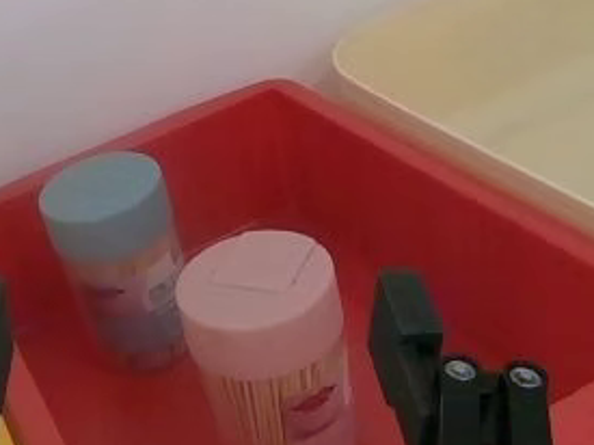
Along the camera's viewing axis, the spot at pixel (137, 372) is 0.356 meters out.
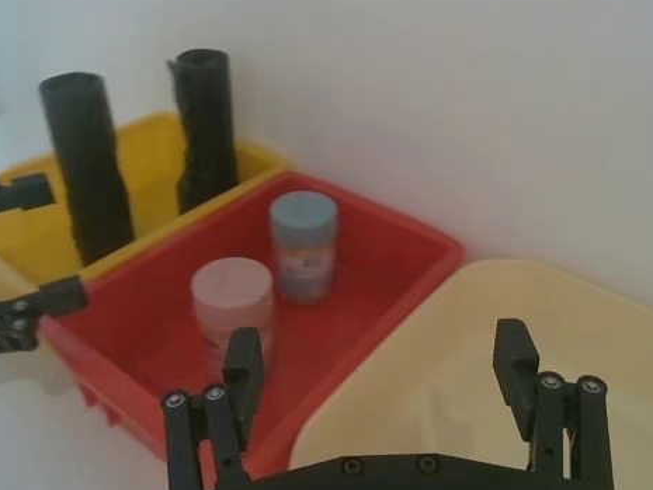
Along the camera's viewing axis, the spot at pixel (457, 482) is 0.107 meters out.
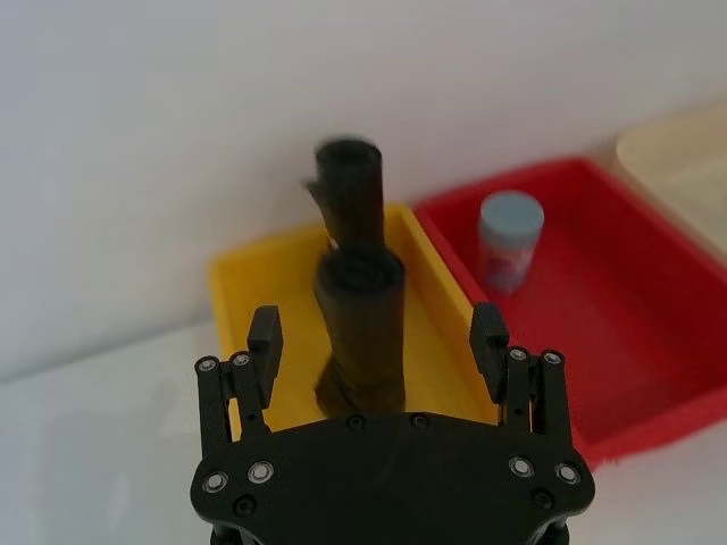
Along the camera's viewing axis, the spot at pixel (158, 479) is 0.328 meters out.
